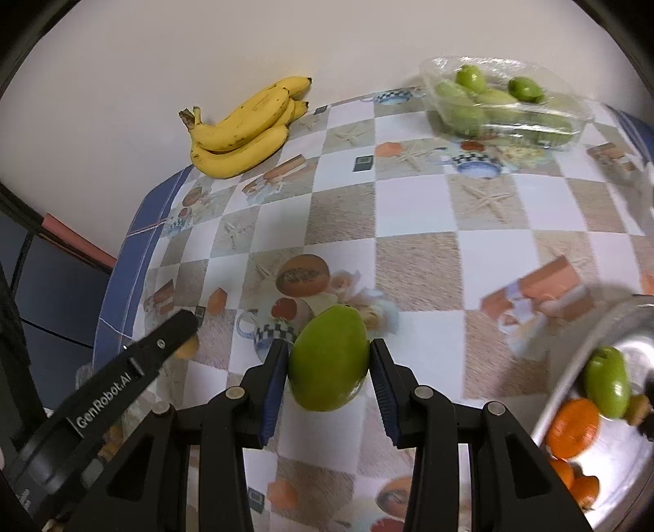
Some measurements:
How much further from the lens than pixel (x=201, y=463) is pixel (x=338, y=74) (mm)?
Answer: 225 mm farther.
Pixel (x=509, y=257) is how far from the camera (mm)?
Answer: About 149 mm.
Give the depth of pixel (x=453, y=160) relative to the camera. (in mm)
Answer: I'd estimate 196 mm.
